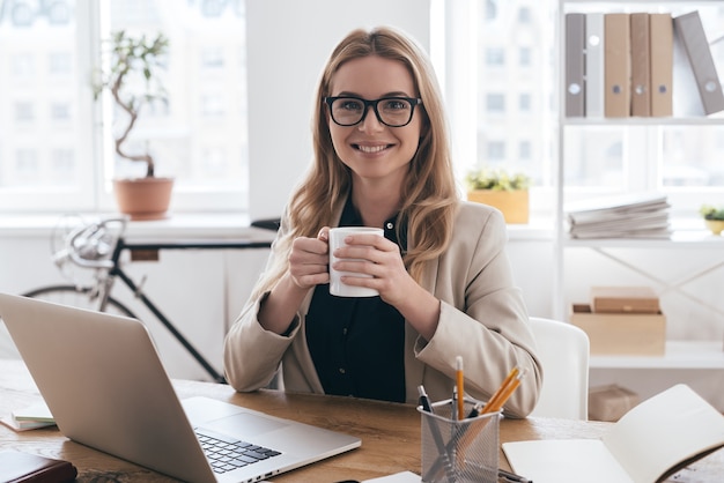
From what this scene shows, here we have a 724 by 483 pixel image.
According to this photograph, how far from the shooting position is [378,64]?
170cm

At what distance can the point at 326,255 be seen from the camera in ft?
4.81

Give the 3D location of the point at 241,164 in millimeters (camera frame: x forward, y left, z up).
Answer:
(3750, 490, 312)

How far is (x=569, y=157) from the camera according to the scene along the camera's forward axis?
11.4 feet

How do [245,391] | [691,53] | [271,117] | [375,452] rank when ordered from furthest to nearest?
[271,117] → [691,53] → [245,391] → [375,452]

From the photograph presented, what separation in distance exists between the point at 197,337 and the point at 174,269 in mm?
274

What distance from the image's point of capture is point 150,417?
1.15 meters

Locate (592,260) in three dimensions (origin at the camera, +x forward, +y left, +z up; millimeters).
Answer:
(3271, -817, -68)

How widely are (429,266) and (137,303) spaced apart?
2.10 meters

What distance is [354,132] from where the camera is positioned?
1682 mm

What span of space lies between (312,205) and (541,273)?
5.24 feet

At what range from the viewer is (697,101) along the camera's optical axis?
2855mm

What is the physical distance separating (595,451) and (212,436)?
1.79 ft

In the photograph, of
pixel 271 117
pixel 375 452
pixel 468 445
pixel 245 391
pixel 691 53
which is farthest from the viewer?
pixel 271 117

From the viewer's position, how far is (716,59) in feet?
10.9

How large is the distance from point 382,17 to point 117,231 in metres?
1.26

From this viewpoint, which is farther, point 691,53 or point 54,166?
point 54,166

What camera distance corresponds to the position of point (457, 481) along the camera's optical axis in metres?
1.10

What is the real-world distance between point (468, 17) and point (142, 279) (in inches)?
61.3

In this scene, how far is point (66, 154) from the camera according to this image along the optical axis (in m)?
3.81

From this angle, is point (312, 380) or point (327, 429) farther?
point (312, 380)

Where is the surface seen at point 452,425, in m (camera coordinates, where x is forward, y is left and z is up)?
(1.07, -0.11, -0.21)

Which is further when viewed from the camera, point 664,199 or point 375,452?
point 664,199
